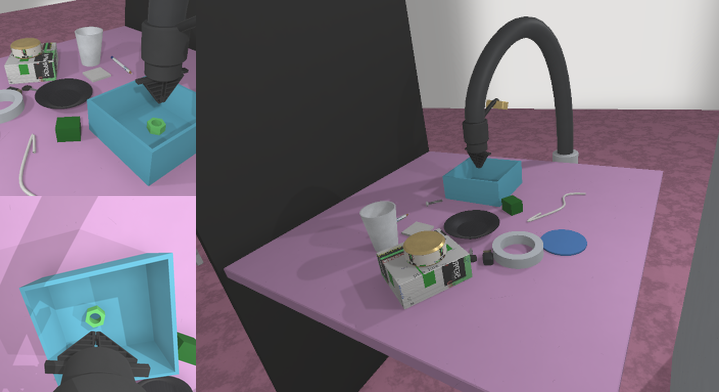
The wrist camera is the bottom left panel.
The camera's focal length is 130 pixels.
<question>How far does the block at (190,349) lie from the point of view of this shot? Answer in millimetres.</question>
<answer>236</answer>
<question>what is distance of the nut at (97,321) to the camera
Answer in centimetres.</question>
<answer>24.2</answer>
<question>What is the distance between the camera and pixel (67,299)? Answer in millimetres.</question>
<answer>238</answer>
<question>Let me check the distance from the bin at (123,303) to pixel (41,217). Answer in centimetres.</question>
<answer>19.6</answer>
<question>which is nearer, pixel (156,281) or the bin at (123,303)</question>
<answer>pixel (156,281)</answer>
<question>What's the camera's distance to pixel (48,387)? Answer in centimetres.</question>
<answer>30.4</answer>
